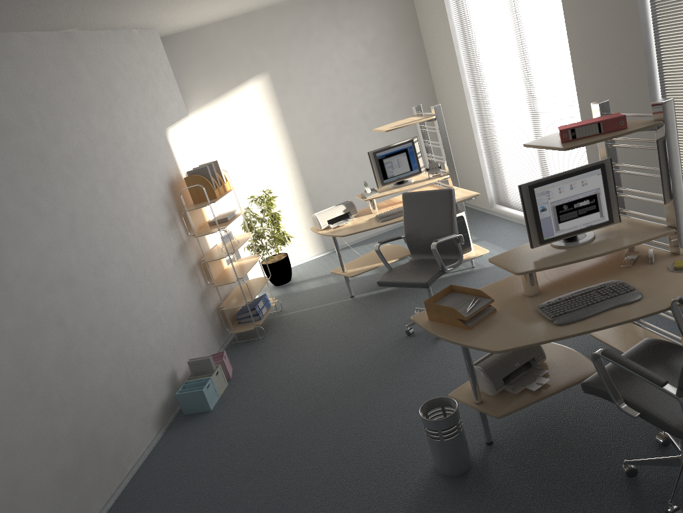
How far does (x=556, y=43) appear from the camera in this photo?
519cm

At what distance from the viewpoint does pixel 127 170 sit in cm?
481

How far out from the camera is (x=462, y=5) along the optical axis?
6.42 m

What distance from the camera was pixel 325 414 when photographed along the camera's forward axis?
13.5 ft

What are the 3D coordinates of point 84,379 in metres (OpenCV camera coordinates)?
(-1.69, 0.80, 3.88)

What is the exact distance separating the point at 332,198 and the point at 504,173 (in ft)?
6.93

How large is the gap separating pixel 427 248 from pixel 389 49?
3.39m

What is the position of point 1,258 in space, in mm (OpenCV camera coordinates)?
(-1985, 14, 3448)

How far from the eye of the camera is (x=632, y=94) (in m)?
4.29

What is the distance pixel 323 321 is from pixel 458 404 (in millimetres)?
2075

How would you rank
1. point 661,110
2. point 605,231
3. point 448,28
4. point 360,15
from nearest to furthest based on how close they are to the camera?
point 661,110 → point 605,231 → point 448,28 → point 360,15

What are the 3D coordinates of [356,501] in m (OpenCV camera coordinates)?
(0.08, 1.33, 3.22)

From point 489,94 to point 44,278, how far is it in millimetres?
4946

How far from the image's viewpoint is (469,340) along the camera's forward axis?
118 inches

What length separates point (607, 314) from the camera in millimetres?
2846

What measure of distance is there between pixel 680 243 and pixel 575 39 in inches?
87.2

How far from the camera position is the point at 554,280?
11.0 feet

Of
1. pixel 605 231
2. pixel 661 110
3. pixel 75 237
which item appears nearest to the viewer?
pixel 661 110

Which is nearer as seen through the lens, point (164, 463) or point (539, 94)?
point (164, 463)

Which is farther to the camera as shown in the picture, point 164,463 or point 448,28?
point 448,28

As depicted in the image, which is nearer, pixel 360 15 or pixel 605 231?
pixel 605 231

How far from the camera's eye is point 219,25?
6.64 meters

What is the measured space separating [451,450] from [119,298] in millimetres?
2656
